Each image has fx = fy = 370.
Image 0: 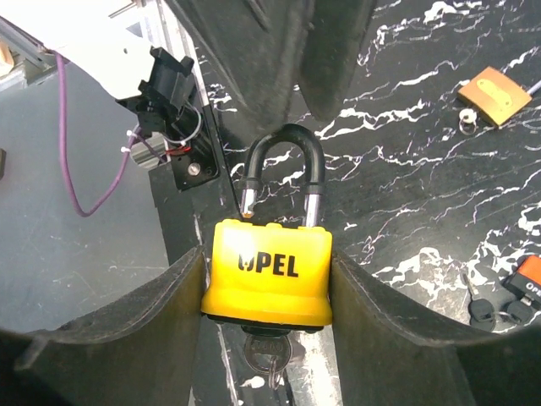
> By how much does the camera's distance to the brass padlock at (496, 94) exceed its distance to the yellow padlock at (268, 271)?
31.0 centimeters.
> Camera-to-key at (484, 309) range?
38.6 centimeters.
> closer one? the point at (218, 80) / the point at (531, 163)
The point at (531, 163).
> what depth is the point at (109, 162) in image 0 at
60.3 centimeters.
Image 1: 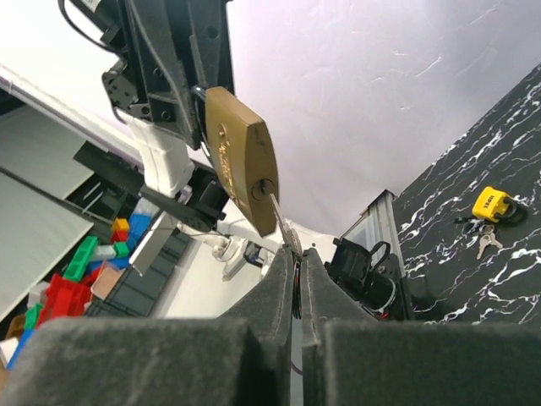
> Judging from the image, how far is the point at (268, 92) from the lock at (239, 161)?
65.7 centimeters.
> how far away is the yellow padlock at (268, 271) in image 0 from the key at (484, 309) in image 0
35.4 centimeters.
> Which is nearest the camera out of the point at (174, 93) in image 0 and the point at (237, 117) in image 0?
The point at (174, 93) in image 0.
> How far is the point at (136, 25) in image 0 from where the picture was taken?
67.9 centimeters.
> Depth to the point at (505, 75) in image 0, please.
45.9 centimeters.
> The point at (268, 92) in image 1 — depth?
79.9 centimeters.
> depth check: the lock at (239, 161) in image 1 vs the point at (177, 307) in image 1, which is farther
The point at (177, 307) in image 1.
